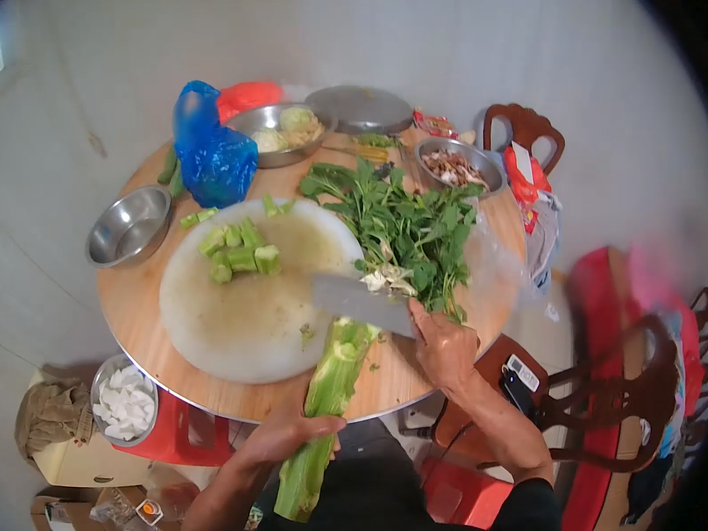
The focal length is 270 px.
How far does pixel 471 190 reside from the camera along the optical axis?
0.516 m

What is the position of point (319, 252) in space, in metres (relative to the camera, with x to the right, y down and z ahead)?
(-0.067, -0.026, 0.534)

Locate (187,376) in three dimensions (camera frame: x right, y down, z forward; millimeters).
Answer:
(-291, 199, 388)

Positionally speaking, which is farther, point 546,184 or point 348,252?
point 546,184

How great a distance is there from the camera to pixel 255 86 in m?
0.826

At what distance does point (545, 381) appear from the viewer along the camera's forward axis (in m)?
0.711

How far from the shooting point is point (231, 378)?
0.396 m

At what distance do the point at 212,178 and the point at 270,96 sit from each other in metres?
0.615

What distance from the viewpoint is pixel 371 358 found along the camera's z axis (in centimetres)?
44.7

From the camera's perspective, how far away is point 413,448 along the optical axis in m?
0.920

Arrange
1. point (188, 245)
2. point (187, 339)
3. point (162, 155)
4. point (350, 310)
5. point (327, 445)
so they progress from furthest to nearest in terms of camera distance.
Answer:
point (162, 155), point (188, 245), point (187, 339), point (350, 310), point (327, 445)

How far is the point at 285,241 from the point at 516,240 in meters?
0.589

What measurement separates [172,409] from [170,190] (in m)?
0.605

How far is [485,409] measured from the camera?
12.79 inches

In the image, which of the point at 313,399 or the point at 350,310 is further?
the point at 350,310

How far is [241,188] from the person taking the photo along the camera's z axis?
2.013ft

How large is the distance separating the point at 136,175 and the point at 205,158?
1.481 ft

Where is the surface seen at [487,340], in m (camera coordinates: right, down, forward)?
(0.271, 0.146, 0.487)

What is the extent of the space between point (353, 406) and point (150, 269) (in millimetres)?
542

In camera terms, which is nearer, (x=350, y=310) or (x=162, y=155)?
(x=350, y=310)

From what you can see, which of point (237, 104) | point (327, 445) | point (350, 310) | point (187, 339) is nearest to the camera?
point (327, 445)

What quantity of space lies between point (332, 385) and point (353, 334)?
0.243ft

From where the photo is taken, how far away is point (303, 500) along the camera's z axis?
0.686 feet
